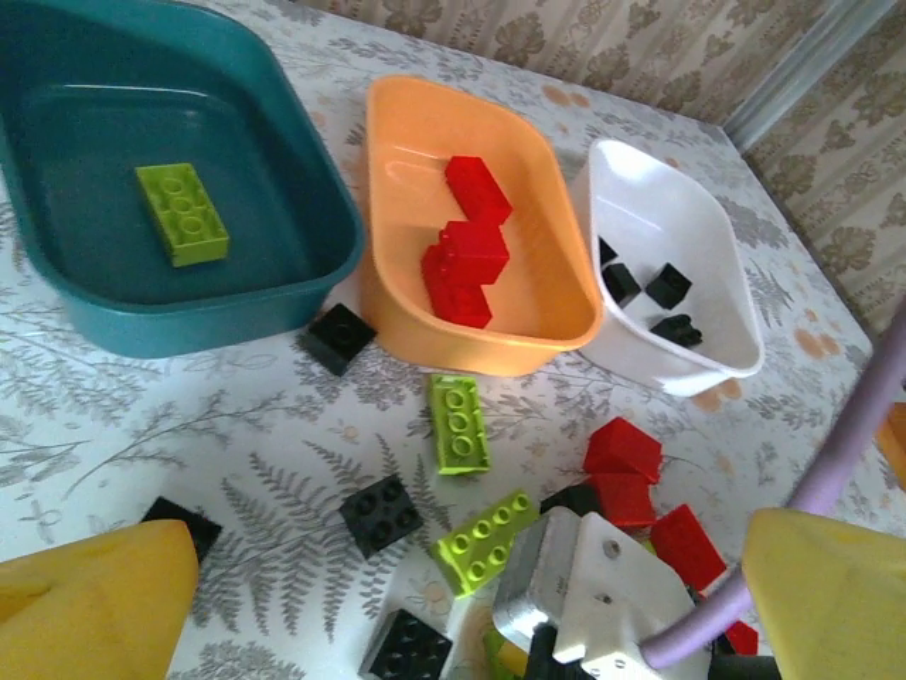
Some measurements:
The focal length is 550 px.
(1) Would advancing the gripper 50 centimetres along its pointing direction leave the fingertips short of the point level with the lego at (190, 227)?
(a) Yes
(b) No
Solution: (b)
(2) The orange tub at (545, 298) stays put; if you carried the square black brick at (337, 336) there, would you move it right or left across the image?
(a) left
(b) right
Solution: (b)
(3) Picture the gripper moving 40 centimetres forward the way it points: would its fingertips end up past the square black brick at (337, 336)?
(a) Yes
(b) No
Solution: (a)
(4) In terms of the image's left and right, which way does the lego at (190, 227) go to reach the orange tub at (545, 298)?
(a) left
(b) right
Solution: (b)
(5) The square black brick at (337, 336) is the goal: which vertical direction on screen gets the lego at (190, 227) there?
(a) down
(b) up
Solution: (a)
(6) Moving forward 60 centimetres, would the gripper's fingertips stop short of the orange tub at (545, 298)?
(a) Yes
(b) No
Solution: (b)
